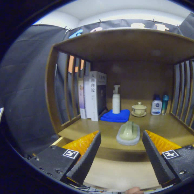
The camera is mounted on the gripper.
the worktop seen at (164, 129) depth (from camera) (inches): 9.7
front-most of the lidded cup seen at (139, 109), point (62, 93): lidded cup seen at (139, 109)
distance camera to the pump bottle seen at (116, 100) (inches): 18.8
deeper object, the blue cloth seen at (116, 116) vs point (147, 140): blue cloth seen at (116, 116)
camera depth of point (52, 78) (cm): 28.2
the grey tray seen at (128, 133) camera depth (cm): 22.2
